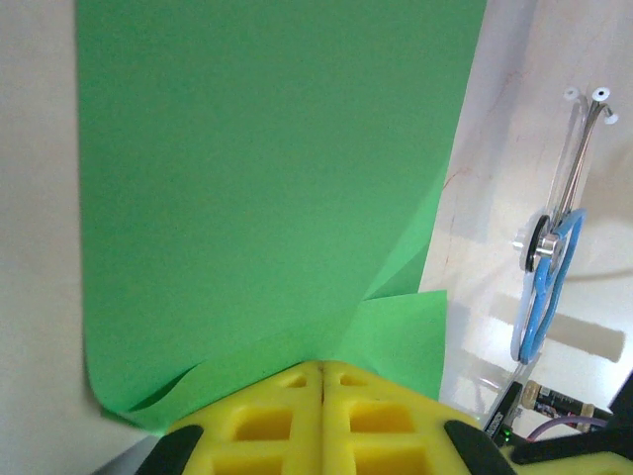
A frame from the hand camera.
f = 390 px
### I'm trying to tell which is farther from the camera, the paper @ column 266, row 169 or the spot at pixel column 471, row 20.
spot at pixel column 471, row 20

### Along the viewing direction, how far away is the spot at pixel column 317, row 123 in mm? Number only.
72

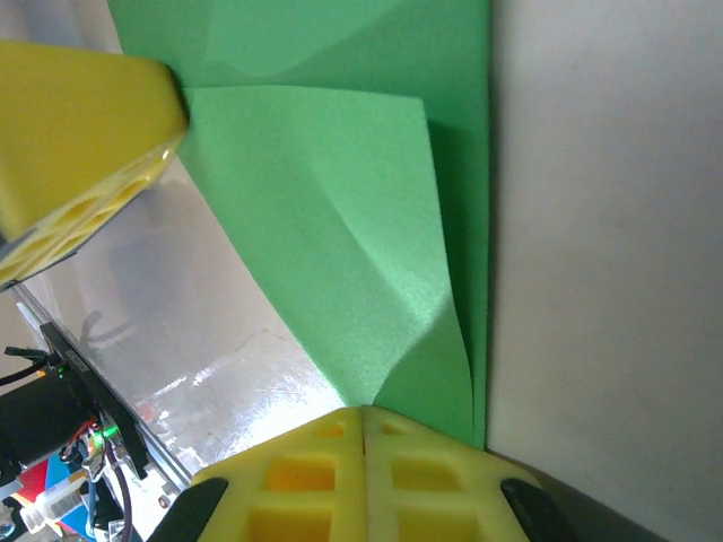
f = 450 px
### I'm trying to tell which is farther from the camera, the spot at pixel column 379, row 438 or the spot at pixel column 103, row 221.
spot at pixel column 103, row 221

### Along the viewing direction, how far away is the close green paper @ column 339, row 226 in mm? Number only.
76

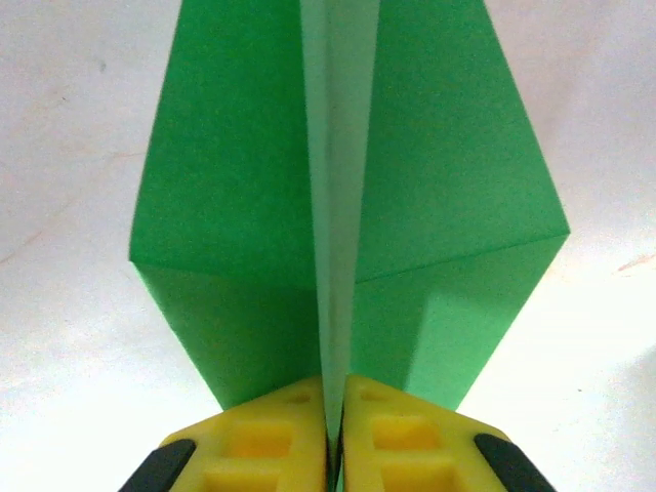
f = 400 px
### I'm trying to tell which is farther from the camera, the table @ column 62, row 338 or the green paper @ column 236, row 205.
table

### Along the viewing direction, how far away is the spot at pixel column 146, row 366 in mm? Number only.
105

